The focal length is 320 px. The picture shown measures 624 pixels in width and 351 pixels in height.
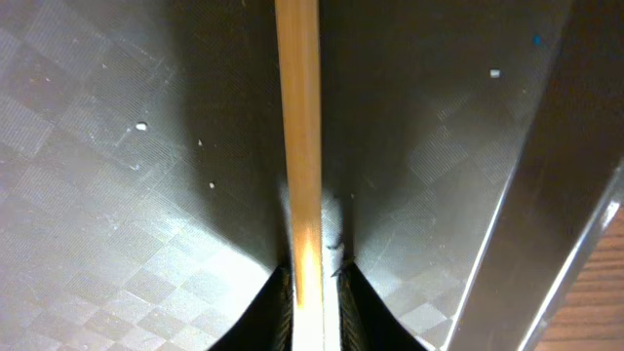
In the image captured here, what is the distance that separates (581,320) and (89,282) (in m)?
0.169

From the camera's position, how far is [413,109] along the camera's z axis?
7.1 centimetres

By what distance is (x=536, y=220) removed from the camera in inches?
3.41

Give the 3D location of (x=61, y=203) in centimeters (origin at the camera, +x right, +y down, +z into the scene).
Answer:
(-6.3, 0.7, 8.0)

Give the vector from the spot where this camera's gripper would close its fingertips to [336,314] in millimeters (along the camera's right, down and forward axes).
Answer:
(9, 10, 7)

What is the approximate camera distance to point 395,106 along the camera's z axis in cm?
7.1

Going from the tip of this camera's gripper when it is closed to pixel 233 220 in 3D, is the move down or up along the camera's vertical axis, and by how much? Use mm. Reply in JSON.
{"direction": "up", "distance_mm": 22}

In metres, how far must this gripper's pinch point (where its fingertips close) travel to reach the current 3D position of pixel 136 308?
0.055

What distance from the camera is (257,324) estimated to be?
6.1cm

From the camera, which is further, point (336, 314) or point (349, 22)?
point (336, 314)

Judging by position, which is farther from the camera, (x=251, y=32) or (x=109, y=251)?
(x=109, y=251)

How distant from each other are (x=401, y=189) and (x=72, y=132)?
0.261 ft

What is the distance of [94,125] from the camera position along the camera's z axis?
7.1cm

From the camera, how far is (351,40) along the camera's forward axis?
64mm

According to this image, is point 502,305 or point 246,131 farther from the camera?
point 502,305

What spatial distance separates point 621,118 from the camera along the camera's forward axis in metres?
0.070

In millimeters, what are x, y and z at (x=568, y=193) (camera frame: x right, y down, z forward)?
(67, 5, 80)

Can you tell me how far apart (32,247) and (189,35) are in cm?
7.5

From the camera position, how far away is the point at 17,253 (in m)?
0.088

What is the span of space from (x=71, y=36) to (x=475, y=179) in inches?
3.79

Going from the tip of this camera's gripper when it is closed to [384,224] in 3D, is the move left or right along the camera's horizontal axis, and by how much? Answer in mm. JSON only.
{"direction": "right", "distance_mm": 21}

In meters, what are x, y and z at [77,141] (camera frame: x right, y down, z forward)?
(-0.054, -0.007, 0.072)

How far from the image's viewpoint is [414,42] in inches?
2.54

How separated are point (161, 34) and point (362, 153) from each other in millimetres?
50

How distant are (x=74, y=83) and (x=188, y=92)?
0.024 metres
